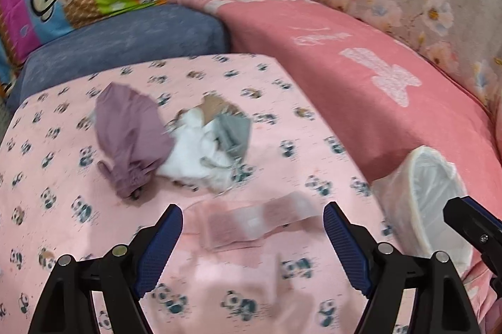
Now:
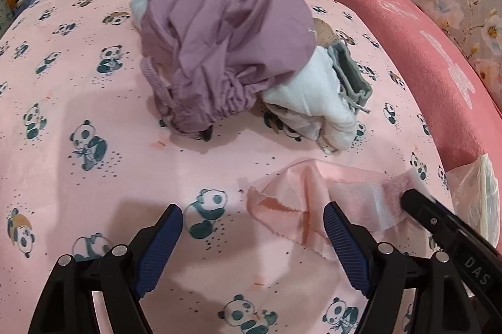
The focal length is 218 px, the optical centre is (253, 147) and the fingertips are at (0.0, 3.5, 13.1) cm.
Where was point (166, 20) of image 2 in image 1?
[105, 135]
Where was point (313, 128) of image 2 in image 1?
[199, 181]
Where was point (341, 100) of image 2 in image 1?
[199, 164]
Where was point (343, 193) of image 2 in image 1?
[221, 219]
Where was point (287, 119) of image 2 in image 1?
[178, 180]
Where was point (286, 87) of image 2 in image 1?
[165, 164]
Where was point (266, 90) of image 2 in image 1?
[155, 169]
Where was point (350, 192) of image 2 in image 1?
[227, 217]
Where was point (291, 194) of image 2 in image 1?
[189, 224]
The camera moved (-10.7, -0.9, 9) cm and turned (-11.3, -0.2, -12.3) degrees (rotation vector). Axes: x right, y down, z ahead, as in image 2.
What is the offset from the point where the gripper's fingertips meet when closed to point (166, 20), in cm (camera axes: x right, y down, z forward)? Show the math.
In image 1: (105, 135)
Lens distortion: too large to triangulate
Estimated depth ~ 11.4 cm
Right of the camera ~ -5.6 cm
Down from the camera ~ -8.2 cm
Offset = (right, down, depth) - fingertips = (-5.6, -8.2, 11.4) - (0.0, 3.5, 13.1) = (-5.6, -11.7, -1.7) cm
Between the fingers? no
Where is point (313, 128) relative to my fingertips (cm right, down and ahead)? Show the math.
In image 1: (199, 181)
Lens distortion: small
With the camera's turn undone = (199, 181) rotated by (11.3, 0.2, 12.3) degrees = (199, 126)
Parallax in x = 199 - 313 = -114 px
Pixels from centre = 199 - 253 = -54 px
Depth = (focal length * move right - pixels from centre * move ahead) / parallax = (218 * (-10.7) - (-54) * 9) / (-114) = (-2332.6 - (-486)) / (-114) = -1846.6 / (-114) = 16.2 cm
Right of the camera = (x - centre x) * depth / focal length = (313 - 253) * 16.2 / 218 = 4.5 cm
Down from the camera = (y - centre y) * depth / focal length = (128 - 147) * 16.2 / 218 = -1.4 cm
Offset = (right, down, depth) - fingertips = (4.5, -1.4, 16.2) - (0.0, 3.5, 13.1) = (4.5, -4.9, 3.1) cm
Between the fingers? no
